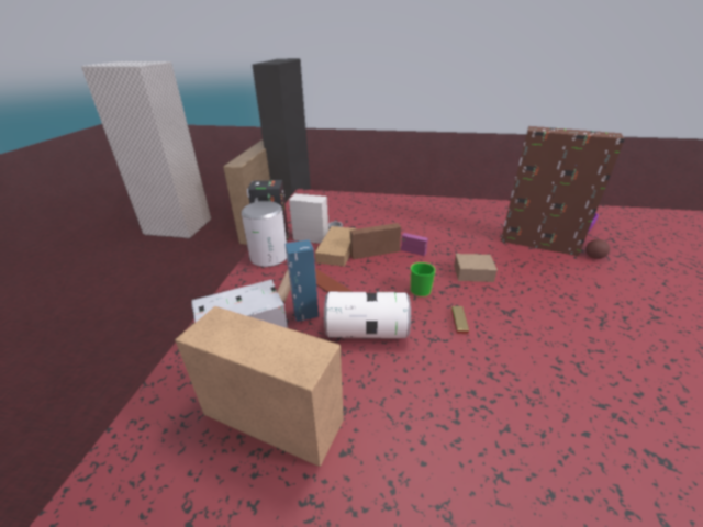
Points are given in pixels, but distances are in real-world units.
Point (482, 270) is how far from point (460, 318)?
12.8 cm
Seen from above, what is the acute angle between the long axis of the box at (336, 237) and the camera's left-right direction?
76 degrees
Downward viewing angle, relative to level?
33 degrees
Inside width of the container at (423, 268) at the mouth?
3.8 cm
